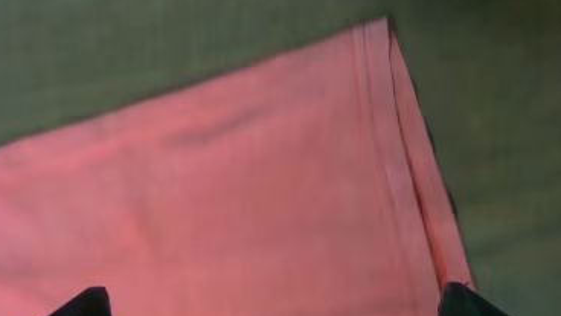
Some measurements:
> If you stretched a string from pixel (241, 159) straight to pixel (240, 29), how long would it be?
0.071 m
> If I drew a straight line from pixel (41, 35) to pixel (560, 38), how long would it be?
0.288 m
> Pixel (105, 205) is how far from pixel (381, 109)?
0.167 m
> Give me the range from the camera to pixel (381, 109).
0.254 m
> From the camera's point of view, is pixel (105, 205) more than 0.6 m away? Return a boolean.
False
